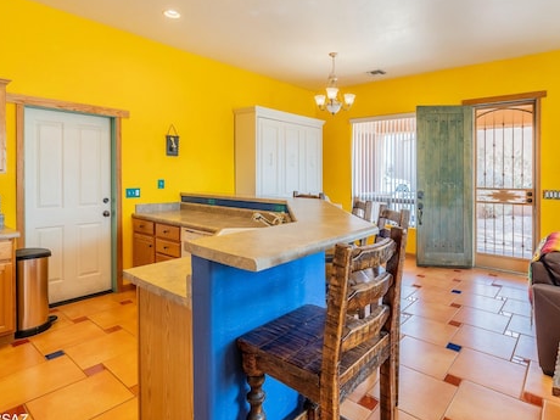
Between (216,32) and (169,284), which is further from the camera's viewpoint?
(216,32)

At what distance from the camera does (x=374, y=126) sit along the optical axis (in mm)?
5780

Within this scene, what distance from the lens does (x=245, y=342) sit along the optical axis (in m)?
1.20

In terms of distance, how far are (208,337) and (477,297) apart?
342 cm

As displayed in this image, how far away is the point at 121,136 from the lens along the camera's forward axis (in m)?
4.01

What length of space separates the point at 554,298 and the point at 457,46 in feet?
10.8

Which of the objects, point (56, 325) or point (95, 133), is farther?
point (95, 133)

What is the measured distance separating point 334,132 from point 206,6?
3.50 metres

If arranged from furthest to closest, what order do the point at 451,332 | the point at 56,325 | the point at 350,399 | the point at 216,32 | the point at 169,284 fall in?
the point at 216,32
the point at 56,325
the point at 451,332
the point at 350,399
the point at 169,284

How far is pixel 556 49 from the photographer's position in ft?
12.7

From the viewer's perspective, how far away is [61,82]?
358cm

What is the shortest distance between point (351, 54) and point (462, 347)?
370cm

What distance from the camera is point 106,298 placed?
3948 mm

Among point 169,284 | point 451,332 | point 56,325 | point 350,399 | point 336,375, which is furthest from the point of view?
point 56,325

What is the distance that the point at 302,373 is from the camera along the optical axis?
1.06 meters

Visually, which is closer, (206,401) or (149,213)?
(206,401)

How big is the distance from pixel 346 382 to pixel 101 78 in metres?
3.97

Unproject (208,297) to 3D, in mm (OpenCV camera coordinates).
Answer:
(-222, 281, 1139)

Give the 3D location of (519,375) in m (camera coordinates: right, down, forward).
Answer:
(1.62, 1.12, 2.16)

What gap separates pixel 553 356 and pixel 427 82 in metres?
4.19

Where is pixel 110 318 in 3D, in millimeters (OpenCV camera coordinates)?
(-1556, 1002, 3402)

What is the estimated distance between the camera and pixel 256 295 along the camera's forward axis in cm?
129

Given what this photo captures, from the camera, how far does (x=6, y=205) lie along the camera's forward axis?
336 cm
